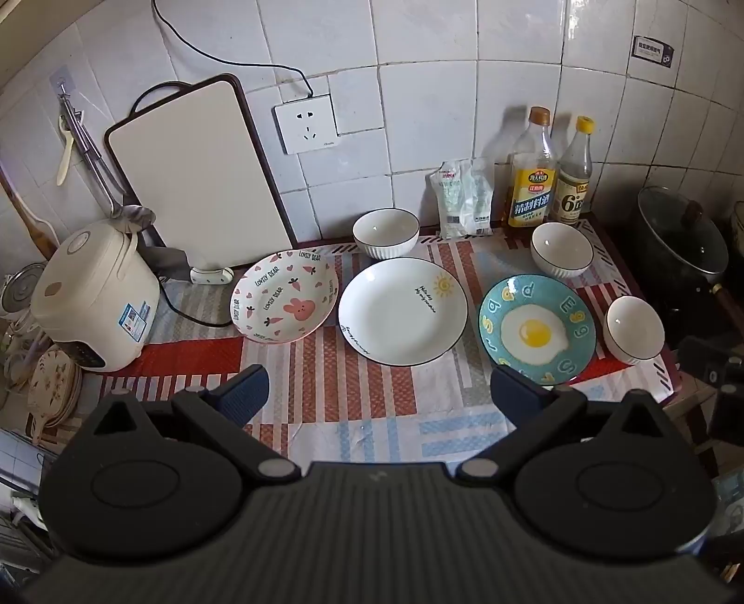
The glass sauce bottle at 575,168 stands 23.5 cm high.
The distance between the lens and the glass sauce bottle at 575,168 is 52.8 cm.
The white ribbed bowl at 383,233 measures 11.9 cm across.
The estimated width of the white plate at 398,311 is 20.4 cm.
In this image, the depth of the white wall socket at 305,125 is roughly 49.9 cm.
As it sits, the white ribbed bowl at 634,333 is 6.1 cm tall.
